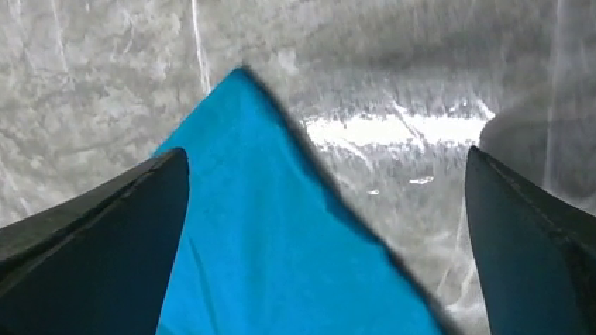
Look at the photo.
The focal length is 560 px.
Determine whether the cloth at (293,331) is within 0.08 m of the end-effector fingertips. no
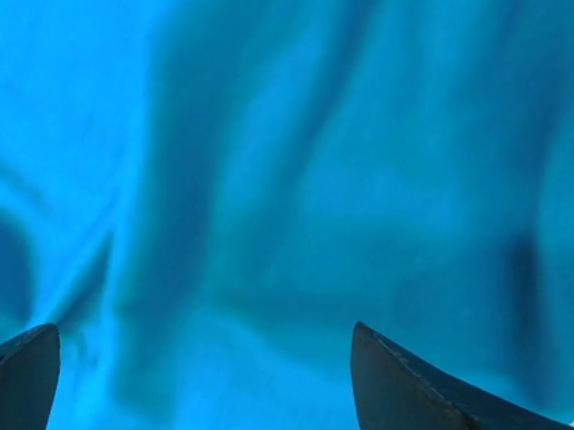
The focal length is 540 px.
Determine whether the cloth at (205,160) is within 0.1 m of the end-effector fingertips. yes
